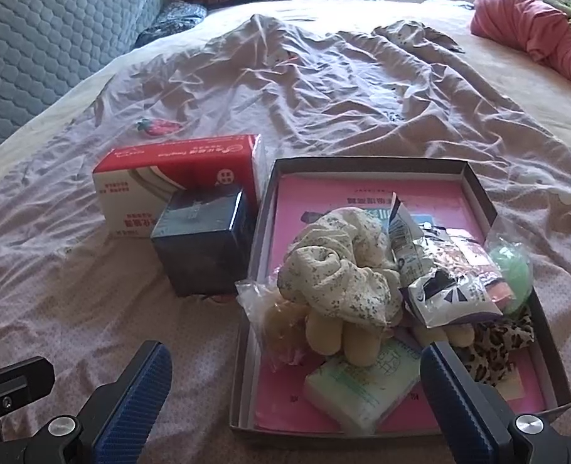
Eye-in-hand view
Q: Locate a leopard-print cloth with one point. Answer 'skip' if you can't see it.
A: (497, 346)
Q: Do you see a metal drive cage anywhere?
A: nope
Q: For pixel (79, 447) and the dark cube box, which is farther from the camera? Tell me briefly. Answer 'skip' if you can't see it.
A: the dark cube box
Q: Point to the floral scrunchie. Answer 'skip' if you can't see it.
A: (337, 271)
